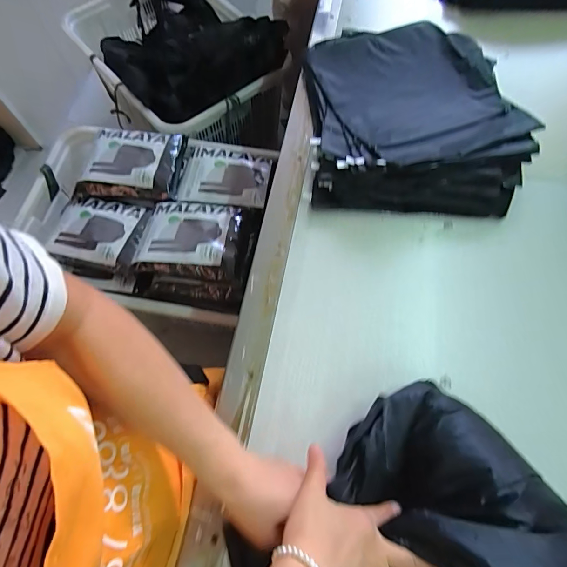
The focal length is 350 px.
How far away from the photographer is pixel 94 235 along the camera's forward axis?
97.2 centimetres

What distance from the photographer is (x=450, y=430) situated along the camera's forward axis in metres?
0.363

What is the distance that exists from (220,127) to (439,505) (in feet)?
4.181

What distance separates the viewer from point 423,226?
1.793ft

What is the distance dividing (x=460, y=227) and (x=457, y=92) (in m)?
0.278

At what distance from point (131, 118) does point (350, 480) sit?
1613 millimetres

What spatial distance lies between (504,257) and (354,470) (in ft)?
1.277

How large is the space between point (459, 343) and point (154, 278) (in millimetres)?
757

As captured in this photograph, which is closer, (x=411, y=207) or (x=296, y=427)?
(x=296, y=427)

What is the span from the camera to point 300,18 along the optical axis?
134.1 centimetres

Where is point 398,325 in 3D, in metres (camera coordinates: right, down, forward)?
(0.161, 0.059, 0.496)

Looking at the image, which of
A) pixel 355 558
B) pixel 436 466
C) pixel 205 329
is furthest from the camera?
pixel 205 329

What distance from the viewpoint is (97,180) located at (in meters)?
1.022

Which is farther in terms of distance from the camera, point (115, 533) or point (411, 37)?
point (411, 37)

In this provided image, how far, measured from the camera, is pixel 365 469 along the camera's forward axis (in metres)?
0.349

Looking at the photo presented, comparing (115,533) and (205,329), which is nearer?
(115,533)

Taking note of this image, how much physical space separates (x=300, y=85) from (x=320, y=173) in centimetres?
26.2

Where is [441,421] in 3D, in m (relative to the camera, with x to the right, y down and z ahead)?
(0.167, 0.146, 0.372)

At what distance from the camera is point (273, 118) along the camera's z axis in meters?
1.520

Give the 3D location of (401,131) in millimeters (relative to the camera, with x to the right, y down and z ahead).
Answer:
(196, -254, 587)

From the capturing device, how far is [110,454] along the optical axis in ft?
1.032

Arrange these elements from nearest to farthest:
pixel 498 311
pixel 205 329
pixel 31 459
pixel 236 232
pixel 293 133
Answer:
pixel 31 459
pixel 498 311
pixel 293 133
pixel 236 232
pixel 205 329

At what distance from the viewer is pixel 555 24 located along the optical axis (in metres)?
0.751
